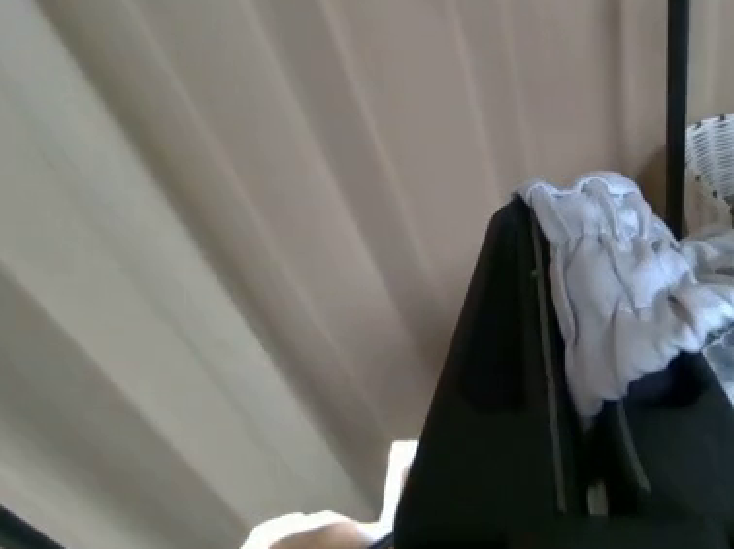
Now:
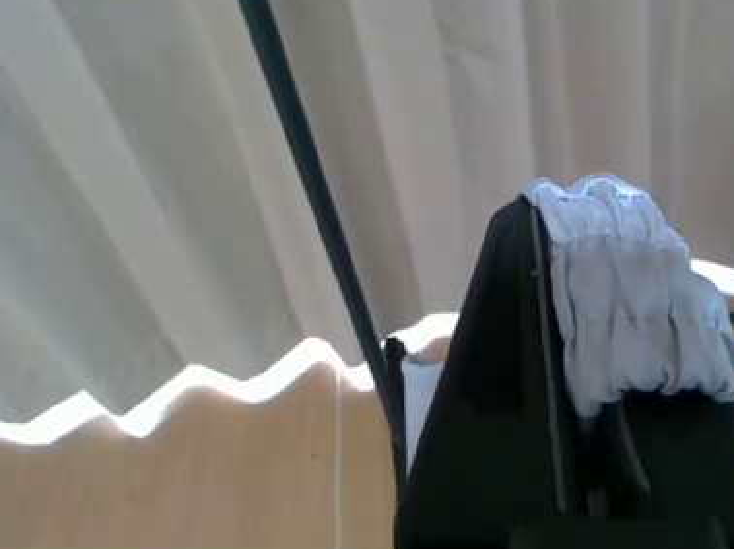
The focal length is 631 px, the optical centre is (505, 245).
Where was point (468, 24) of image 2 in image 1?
[186, 330]
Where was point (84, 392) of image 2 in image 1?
out of view
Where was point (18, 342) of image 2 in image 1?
out of view
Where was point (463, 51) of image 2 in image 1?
[189, 351]
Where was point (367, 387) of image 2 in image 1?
out of view
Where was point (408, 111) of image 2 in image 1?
[152, 420]
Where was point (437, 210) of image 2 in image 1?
[219, 476]
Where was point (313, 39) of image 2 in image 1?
[15, 416]
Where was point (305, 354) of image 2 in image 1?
out of view
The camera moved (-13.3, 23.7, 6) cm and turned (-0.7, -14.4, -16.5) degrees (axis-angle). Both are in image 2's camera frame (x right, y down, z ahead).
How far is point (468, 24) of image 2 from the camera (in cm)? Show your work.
In image 1: (186, 330)
Lens distortion: small
Without the rotation = (186, 330) rotated by (0.7, 14.4, 16.5) degrees = (356, 251)
Shift in y = 251 - 24 = 227 px
Pixels from centre = 251 - 245 = 6 px
Depth = (focal length * move down - pixels from centre * move ahead) / shift = (631 * 23.7 - 6 * 6) / 227 = (14954.7 - 36) / 227 = 14918.7 / 227 = 65.7 cm
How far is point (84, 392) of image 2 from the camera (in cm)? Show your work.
In image 1: out of view, so can't triangulate
Depth ≈ 88.0 cm
